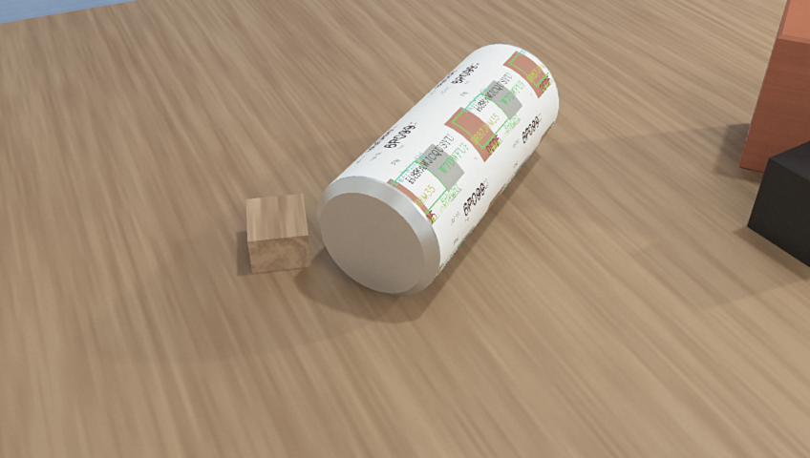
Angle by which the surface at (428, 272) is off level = 81 degrees
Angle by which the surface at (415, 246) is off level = 90 degrees
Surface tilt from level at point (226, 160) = 0 degrees
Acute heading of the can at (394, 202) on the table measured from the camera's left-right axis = 62 degrees
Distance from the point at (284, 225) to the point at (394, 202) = 62 millimetres
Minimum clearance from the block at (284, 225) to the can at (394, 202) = 7 millimetres
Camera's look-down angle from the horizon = 38 degrees
